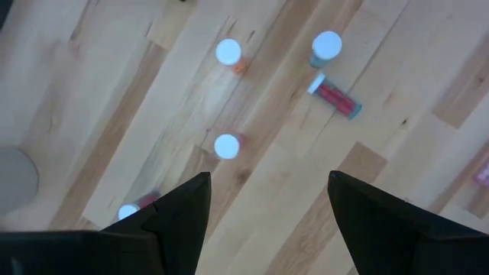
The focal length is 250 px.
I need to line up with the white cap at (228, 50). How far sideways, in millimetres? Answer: 30 mm to the left, approximately.
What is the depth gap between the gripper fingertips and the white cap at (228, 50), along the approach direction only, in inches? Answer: Approx. 7 in.
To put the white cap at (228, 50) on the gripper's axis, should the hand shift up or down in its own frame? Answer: It's up in the gripper's frame.
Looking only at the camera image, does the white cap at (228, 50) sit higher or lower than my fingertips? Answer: In the camera image, the white cap at (228, 50) appears higher than the fingertips.
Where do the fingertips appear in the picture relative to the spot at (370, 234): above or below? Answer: The fingertips appear above the spot at (370, 234) in the picture.
